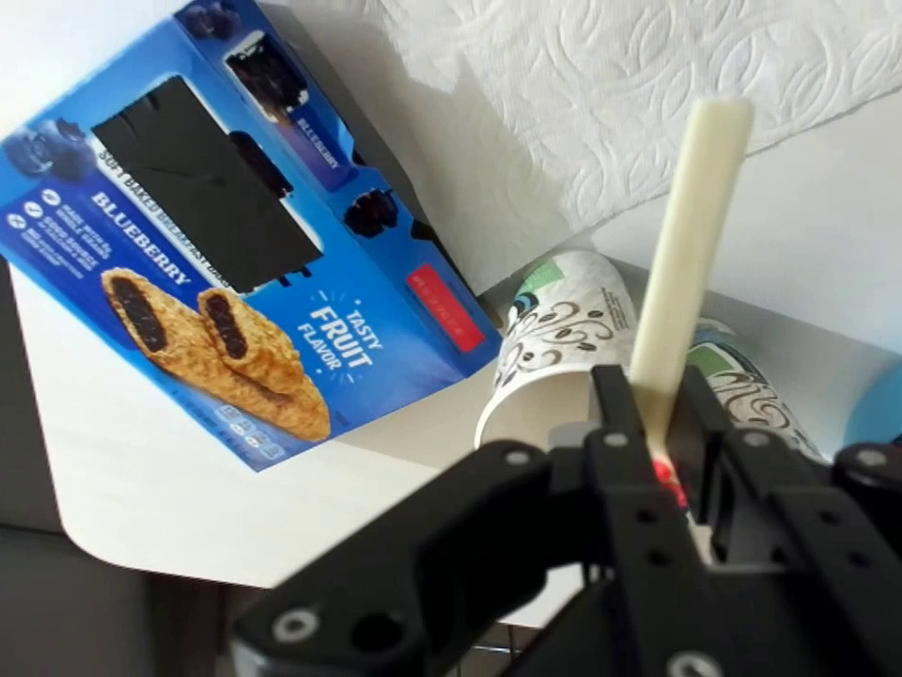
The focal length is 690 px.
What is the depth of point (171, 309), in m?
0.321
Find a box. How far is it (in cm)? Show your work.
Pixel: (180, 198)
Opposite edges: (82, 83), (351, 428)
Span in the image = sqrt((351 - 82)^2 + (428 - 83)^2) = 437 px
True span: about 19.4 cm
Distance = focal length * true span / span in the image = 690 * 19.4 / 437 = 30.6 cm
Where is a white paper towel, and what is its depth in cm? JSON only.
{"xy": [523, 97], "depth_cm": 30.3}
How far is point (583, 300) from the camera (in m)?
0.300
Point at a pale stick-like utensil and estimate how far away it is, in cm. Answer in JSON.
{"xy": [703, 180], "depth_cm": 13.1}
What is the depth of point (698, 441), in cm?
14.0
